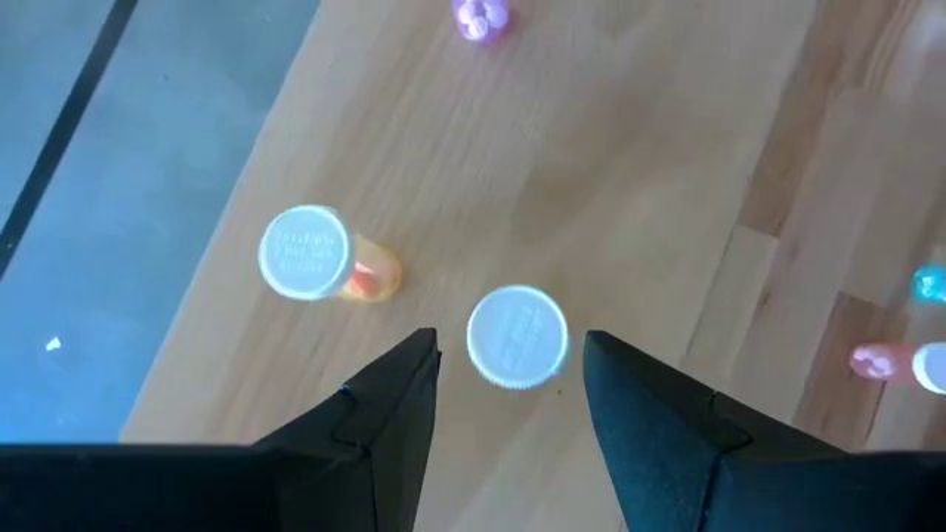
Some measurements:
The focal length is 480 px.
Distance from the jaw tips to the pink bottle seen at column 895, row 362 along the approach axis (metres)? 0.161
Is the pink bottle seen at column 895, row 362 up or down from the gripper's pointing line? down
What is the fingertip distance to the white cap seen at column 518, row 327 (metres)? 0.015
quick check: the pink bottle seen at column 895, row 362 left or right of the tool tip right
